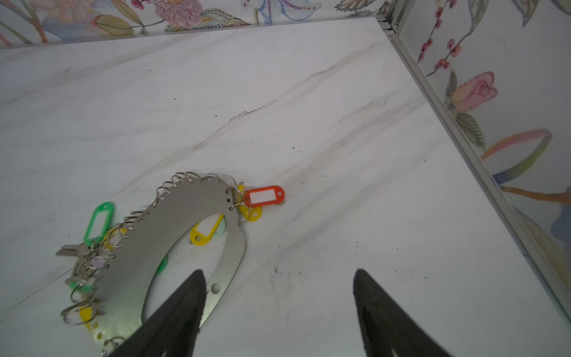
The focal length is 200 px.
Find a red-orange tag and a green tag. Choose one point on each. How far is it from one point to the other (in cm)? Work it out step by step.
Red-orange tag: pixel (265, 195), depth ≈ 24.4 cm
Green tag: pixel (99, 222), depth ≈ 23.4 cm
Gap across the image ≈ 19.6 cm
Depth gap = 24.4 - 23.4 = 1.0 cm
Straight-line distance = sqrt(gap across the image^2 + depth gap^2) = sqrt(19.6^2 + 1.0^2) = 19.6 cm
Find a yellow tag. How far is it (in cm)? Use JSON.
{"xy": [205, 233], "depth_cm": 22.8}
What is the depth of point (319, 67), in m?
0.352
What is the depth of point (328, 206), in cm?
24.0
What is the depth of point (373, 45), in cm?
37.7
